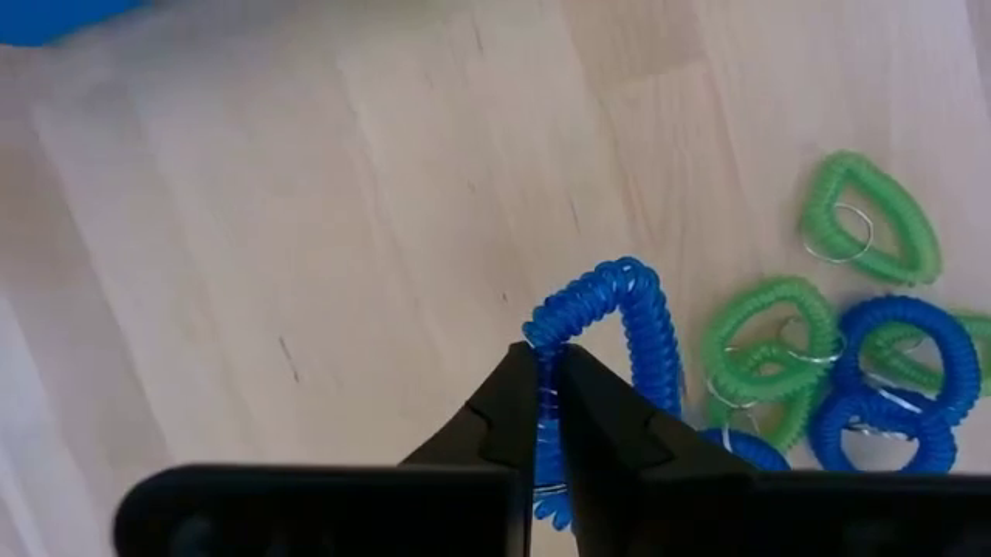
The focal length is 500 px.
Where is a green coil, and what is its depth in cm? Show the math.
Position in the image: (909, 268)
Edges: (812, 191), (938, 247)
Apparent size = √((938 - 812)² + (247 - 191)²) = 138 px
Real size ≈ 5.2 cm
Distance from the camera = focal length × real size / apparent size = 500 × 5.2 / 138 = 18.8 cm
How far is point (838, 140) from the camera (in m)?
0.196
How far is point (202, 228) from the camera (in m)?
0.220
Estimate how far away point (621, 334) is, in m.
0.212
